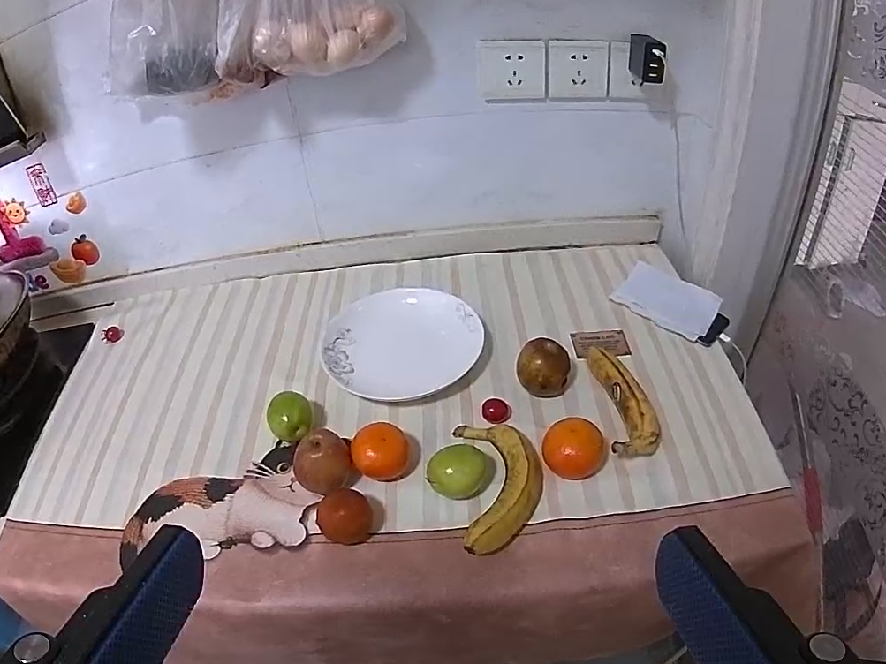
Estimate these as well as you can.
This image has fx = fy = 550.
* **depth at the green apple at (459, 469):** 52.0 cm.
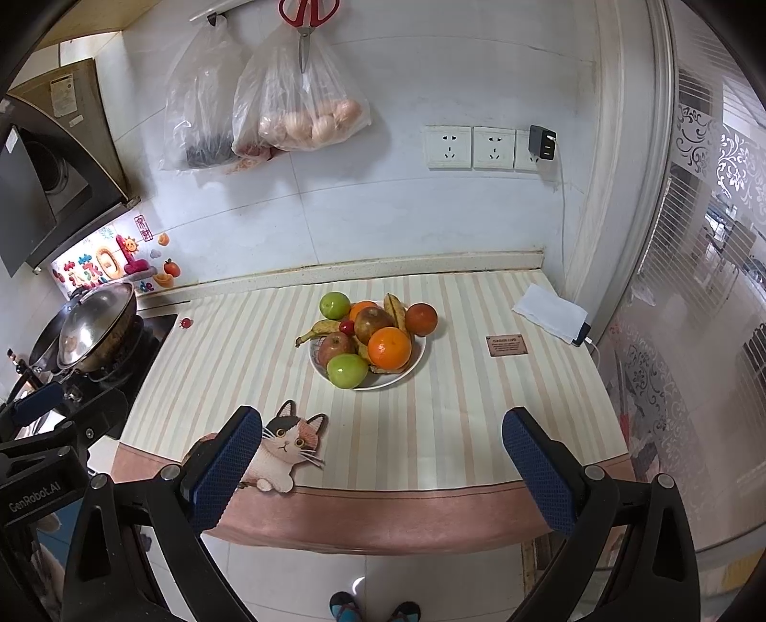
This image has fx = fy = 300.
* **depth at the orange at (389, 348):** 41.9 cm.
